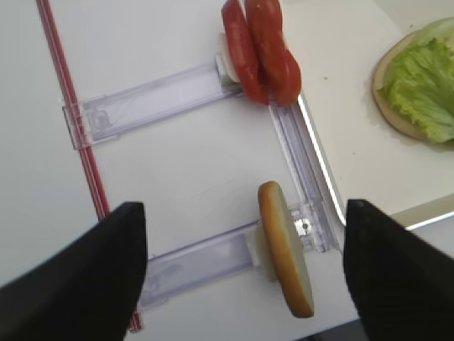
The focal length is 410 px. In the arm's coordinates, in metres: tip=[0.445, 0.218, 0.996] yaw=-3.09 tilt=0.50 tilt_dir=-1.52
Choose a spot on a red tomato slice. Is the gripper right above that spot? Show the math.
Red tomato slice: pixel (242, 54)
Spot straight below the gripper: (242, 200)
Offset right in the picture ≈ 0.001 m
Offset up in the picture ≈ 0.105 m
Picture right, in the arm's axes = (cos(yaw), sin(yaw)) = (cos(-3.09), sin(-3.09)) = (-0.999, -0.052)
Picture up, in the arm's axes = (-sin(yaw), cos(yaw)) = (0.052, -0.999)
Move = offset right · picture right + offset up · picture up = 0.001 · (-0.999, -0.052) + 0.105 · (0.052, -0.999) = (0.004, -0.105) m
New position = tip + move = (0.445, 0.218) + (0.004, -0.105) = (0.449, 0.113) m
Length of the move = √(0.004² + (-0.105)²) = 0.105 m
Lined up (within 0.02 m)? 0.105 ≥ 0.02, so no
